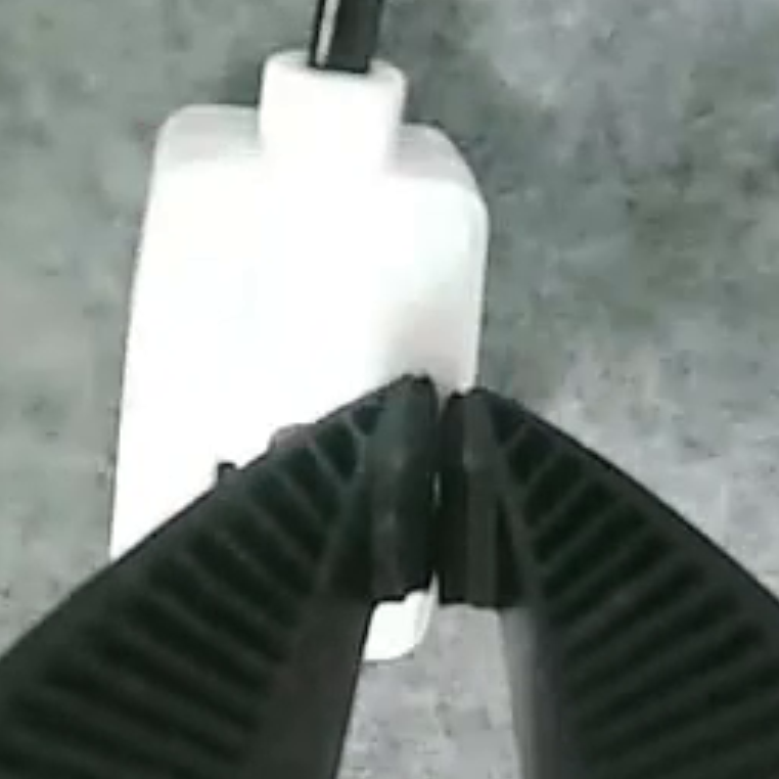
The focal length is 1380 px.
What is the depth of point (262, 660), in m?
0.091
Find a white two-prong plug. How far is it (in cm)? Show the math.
Pixel: (311, 249)
Opposite edges: (134, 298), (479, 332)
Size in pixels = √((479 − 134)² + (332 − 298)²) = 347 px
Real size ≈ 3.0 cm
Distance from the camera = focal length × real size ÷ size in pixels = 1380 × 3.0 ÷ 347 = 11.9 cm
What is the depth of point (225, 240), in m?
0.115
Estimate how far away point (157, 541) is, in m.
0.099
